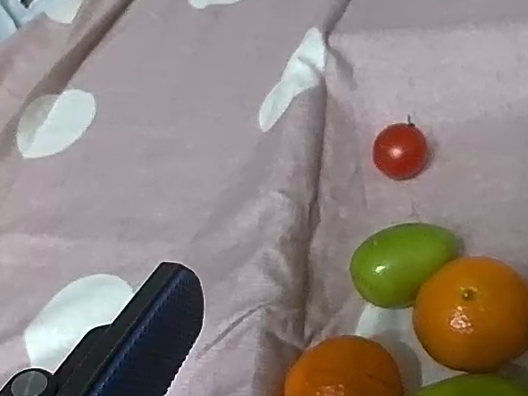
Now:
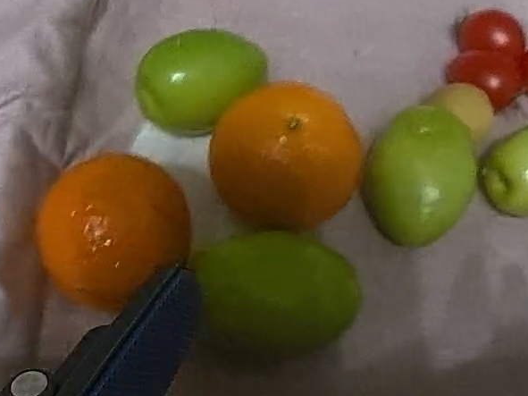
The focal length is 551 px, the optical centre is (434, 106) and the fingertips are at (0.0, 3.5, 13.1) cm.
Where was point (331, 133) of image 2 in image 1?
[500, 294]
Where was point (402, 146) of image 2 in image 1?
out of view
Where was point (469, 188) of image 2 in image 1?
out of view
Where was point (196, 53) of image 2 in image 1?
[391, 248]
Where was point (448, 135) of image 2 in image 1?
out of view
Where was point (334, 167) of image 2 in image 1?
[507, 320]
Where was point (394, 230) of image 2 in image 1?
out of view
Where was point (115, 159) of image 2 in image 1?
[338, 341]
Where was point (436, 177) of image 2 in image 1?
out of view
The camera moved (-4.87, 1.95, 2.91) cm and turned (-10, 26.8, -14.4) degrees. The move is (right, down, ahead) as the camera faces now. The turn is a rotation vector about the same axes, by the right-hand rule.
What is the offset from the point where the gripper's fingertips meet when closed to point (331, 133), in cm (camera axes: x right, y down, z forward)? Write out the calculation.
Same point in image 1: (500, 294)
Lens distortion: small
Corrected for the turn = (500, 294) rotated by (10, -26.8, 14.4) degrees = (199, 178)
Shift in x = 199 - 331 = -132 px
Pixels from centre = 199 - 434 = -235 px
Depth = (focal length * move right - pixels from centre * move ahead) / shift = (551 * (-4.87) - (-235) * 2.91) / (-132) = (-2683.37 - (-683.85)) / (-132) = -1999.52 / (-132) = 15.1 cm
Right of the camera = (x - centre x) * depth / focal length = (331 - 434) * 15.1 / 551 = -2.8 cm
Down from the camera = (y - centre y) * depth / focal length = (133 - 106) * 15.1 / 551 = 0.7 cm
From the fingertips = (right, down, depth) - fingertips = (-2.8, 0.7, 15.1) - (0.0, 3.5, 13.1) = (-2.8, -2.8, 2.0) cm
Would closing now pinch that exact spot? no
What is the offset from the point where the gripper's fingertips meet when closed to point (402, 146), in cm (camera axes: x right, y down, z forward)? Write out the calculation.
Same point in image 1: out of view, so can't triangulate
Depth by eye ≈ 17.5 cm
Right of the camera = (x - centre x) * depth / focal length = (402 - 434) * 17.5 / 551 = -1.0 cm
Down from the camera = (y - centre y) * depth / focal length = (146 - 106) * 17.5 / 551 = 1.3 cm
From the fingertips = (right, down, depth) - fingertips = (-1.0, 1.3, 17.5) - (0.0, 3.5, 13.1) = (-1.0, -2.2, 4.4) cm
Would closing now pinch that exact spot? no
